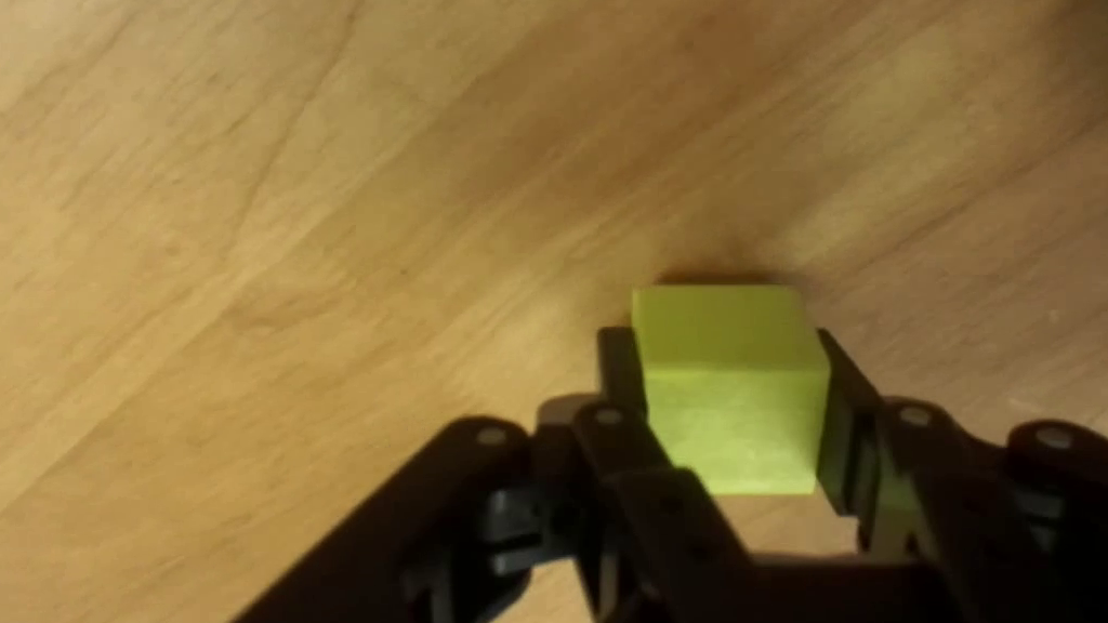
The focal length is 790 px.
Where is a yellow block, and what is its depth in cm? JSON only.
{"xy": [730, 439], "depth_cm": 15.0}
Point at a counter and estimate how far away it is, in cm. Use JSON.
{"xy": [196, 164], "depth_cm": 16.7}
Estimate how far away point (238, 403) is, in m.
0.19
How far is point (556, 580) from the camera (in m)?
0.21
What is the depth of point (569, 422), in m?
0.13
